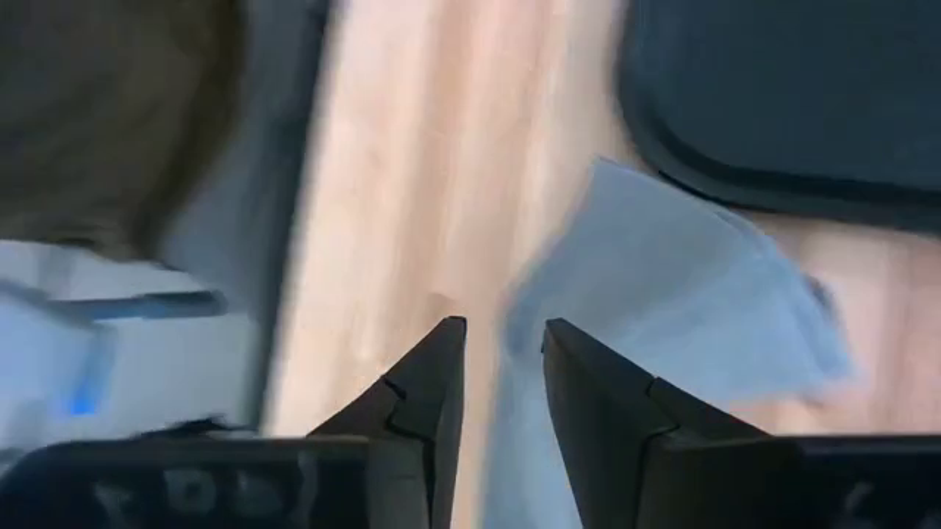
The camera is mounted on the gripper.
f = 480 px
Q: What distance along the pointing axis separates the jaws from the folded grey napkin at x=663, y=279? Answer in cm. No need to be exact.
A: Around 11 centimeters forward.
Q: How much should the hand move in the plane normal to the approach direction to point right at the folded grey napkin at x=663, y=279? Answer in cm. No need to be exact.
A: You'd move 8 centimeters right and 3 centimeters down.
